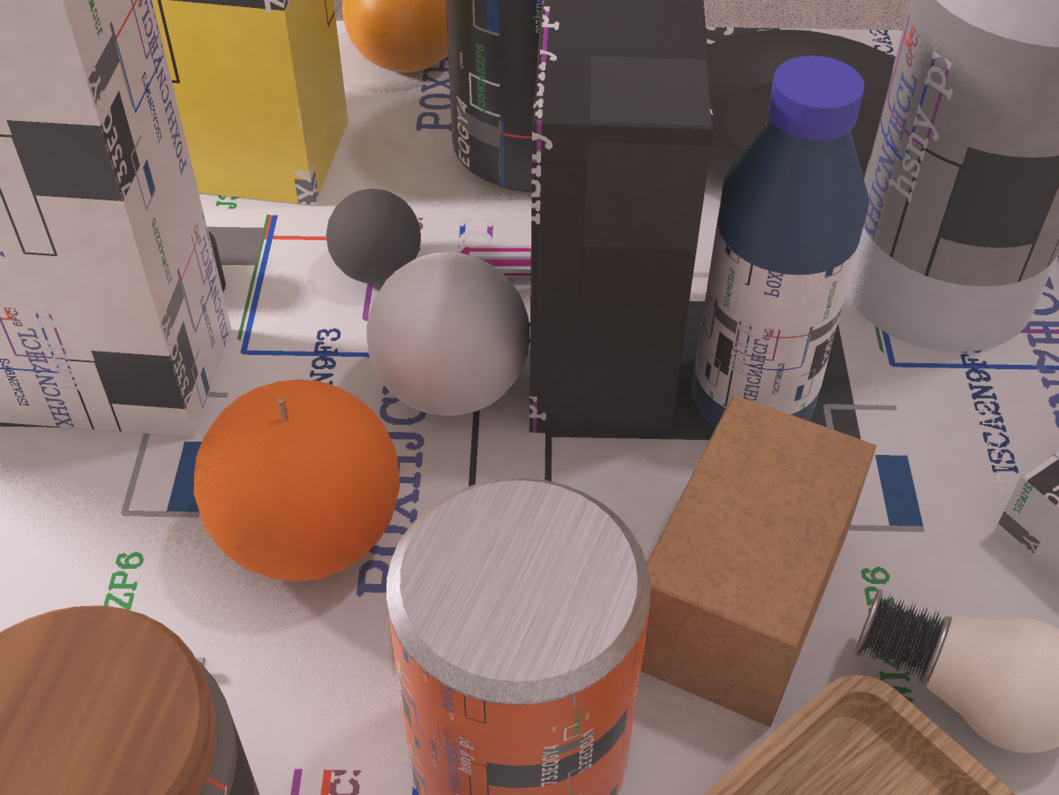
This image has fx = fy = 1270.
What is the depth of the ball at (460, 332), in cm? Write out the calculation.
Real size ≈ 6.4 cm
Opposite edges: (367, 340), (529, 327)
Size in pixels = sqrt((529 - 367)^2 + (340 - 327)^2) = 163 px
Distance from the camera = focal length * real size / size in pixels = 1270 * 6.4 / 163 = 49.9 cm
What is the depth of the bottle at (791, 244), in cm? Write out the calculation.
Real size ≈ 5.1 cm
Opposite edges: (716, 233), (855, 255)
Size in pixels = sqrt((855 - 716)^2 + (255 - 233)^2) = 141 px
Distance from the camera = focal length * real size / size in pixels = 1270 * 5.1 / 141 = 45.9 cm
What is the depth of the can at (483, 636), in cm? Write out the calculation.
Real size ≈ 6.9 cm
Opposite edges: (392, 636), (645, 636)
Size in pixels = 645 - 392 = 253 px
Distance from the camera = focal length * real size / size in pixels = 1270 * 6.9 / 253 = 34.6 cm
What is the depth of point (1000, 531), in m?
0.495
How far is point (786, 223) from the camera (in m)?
0.443
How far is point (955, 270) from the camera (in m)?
0.528
